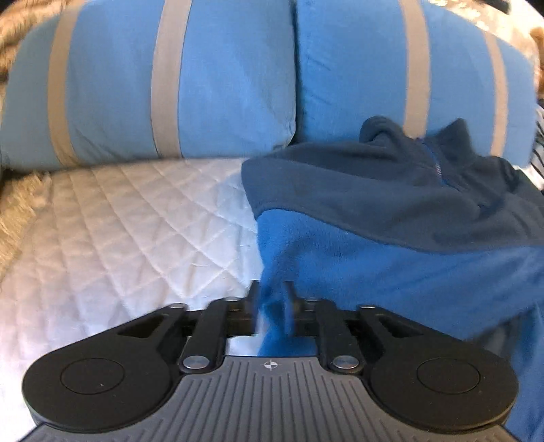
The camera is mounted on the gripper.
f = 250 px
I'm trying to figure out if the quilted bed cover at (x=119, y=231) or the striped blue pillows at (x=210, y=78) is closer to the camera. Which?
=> the quilted bed cover
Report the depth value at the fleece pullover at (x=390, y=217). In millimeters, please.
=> 203 mm
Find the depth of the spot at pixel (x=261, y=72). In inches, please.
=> 12.8 in
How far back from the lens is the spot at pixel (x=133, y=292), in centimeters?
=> 19.7 cm
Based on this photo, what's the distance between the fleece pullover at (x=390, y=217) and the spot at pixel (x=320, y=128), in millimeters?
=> 211 mm
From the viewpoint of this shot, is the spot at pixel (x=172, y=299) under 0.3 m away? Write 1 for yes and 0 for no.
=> 1
